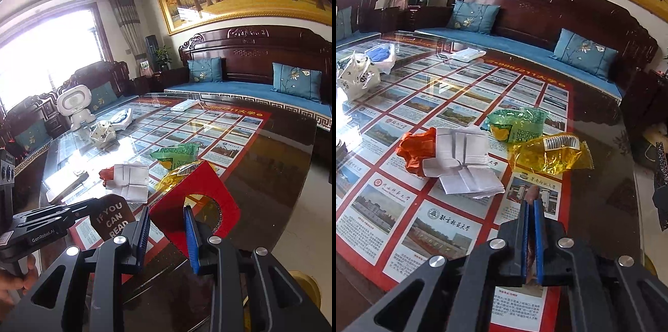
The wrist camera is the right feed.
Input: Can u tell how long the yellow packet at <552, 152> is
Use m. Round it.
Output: 0.12 meters
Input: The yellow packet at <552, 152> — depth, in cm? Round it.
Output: 27 centimeters
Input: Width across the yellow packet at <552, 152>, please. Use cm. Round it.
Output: 6 centimeters
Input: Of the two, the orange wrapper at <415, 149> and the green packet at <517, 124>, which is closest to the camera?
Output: The orange wrapper
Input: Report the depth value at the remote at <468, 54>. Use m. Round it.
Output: 0.56 meters
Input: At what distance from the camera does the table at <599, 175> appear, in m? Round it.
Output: 0.33 meters
